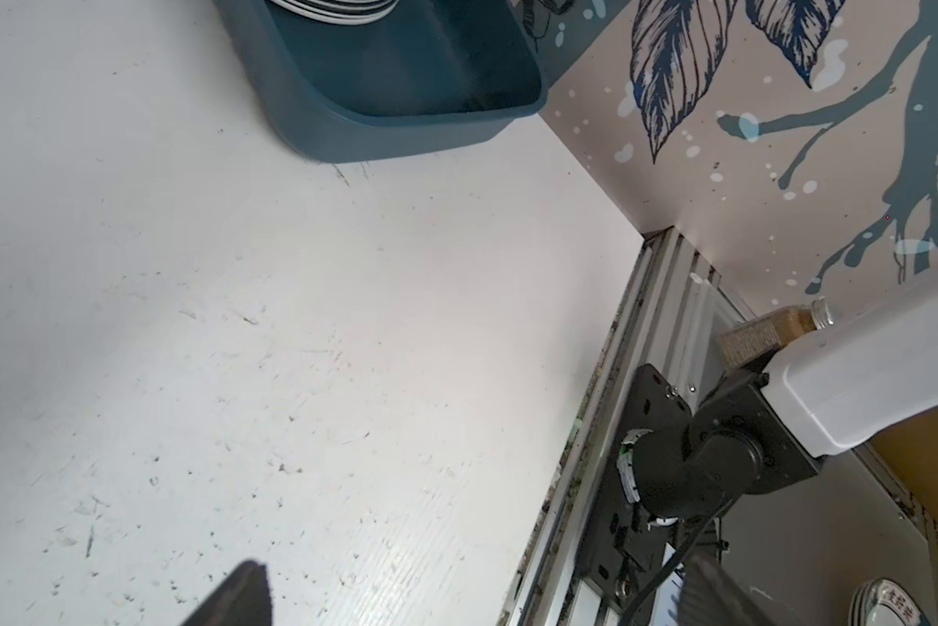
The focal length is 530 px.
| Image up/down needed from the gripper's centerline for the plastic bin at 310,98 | up |
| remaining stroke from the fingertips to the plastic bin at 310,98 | 26 cm |
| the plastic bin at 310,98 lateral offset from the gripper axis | 9 cm left |
